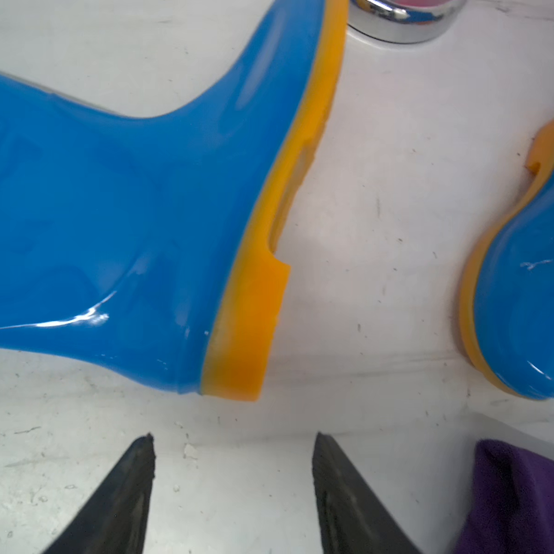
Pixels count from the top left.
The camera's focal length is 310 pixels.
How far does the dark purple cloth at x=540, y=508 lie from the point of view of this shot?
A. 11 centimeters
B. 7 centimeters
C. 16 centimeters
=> C
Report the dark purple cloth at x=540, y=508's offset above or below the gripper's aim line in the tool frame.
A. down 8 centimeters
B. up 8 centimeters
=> A
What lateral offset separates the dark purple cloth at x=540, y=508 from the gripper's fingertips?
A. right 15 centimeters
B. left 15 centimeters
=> A
